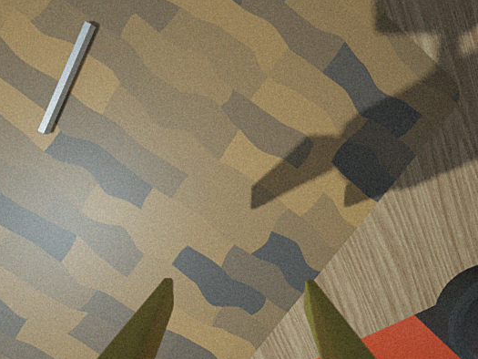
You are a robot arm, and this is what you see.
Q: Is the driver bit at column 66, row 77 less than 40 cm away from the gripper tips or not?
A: yes
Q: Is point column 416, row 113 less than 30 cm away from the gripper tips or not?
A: yes
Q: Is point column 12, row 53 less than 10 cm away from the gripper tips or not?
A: no
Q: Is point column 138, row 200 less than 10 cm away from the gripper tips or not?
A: no
